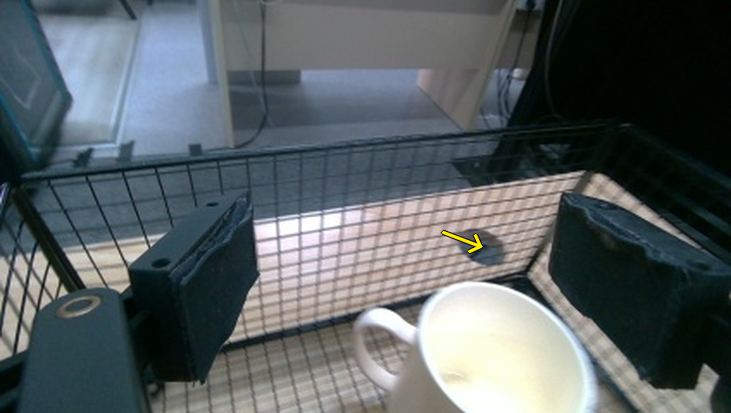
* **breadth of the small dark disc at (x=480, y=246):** 1.8 in
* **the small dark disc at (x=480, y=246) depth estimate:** 14.8 in
